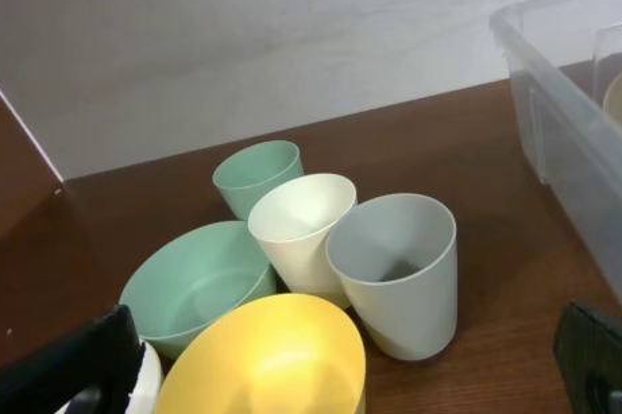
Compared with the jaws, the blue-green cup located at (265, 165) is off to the left.
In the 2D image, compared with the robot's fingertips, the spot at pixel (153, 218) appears higher.
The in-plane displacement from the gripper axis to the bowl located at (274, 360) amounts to 51 mm to the left and 168 mm down.
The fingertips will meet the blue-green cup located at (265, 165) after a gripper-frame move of 82 mm to the left, 102 mm down and 300 mm forward.
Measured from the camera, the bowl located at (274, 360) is 291 mm away.
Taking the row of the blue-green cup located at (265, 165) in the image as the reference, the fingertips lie below it.
